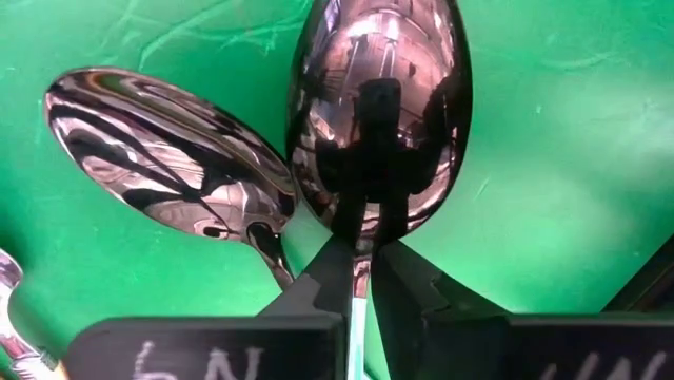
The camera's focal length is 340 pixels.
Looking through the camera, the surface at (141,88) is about 7.9 cm away.
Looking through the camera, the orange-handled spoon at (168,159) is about 8.3 cm away.
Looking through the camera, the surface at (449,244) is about 11.3 cm away.
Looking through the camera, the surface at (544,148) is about 9.6 cm away.
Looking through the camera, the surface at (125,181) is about 8.6 cm away.
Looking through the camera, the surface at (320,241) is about 11.1 cm away.
